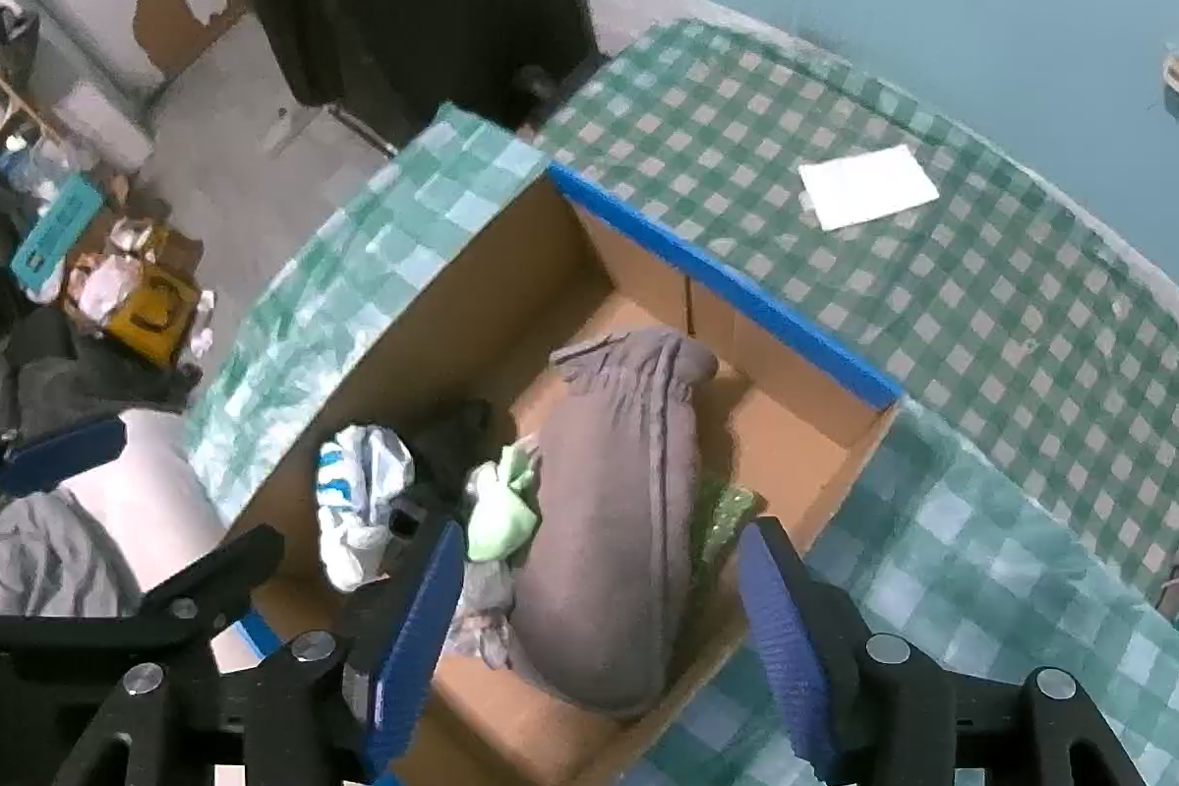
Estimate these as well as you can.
gripper aperture needed for the long grey rolled cloth? Measure in cm. Just the number.

8.2

What distance separates the long grey rolled cloth at pixel (626, 519) from the green checked tablecloth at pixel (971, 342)? Measure in cm. Just the number.

61.1

Would you say the green checked tablecloth or the long grey rolled cloth is farther from the camera?

green checked tablecloth

